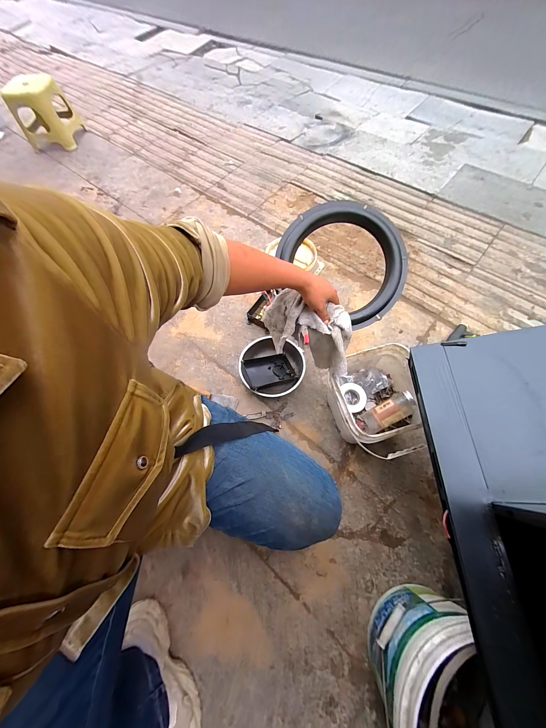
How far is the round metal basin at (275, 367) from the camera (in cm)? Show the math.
Endpoints: (238, 367), (305, 367)
Real size ≈ 20.7 cm
Size in the image = 305 − 238 = 67 px
Focal length ≈ 250 px
Depth = focal length × real size / size in the image = 250 × 20.7 / 67 = 77.2 cm
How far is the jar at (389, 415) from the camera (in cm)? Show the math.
Endpoints: (359, 428), (414, 398)
Real size ≈ 15.1 cm
Size in the image = √((414 − 359)² + (428 − 398)²) = 63 px
Depth = focal length × real size / size in the image = 250 × 15.1 / 63 = 59.9 cm
